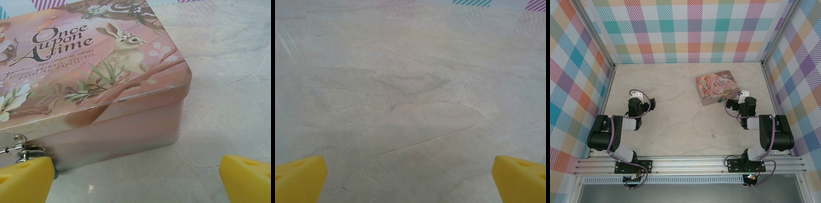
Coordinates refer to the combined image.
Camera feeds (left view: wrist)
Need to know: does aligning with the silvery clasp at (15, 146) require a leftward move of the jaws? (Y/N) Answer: Y.
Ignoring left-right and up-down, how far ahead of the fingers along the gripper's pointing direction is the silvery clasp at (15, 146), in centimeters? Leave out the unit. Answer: 1.5
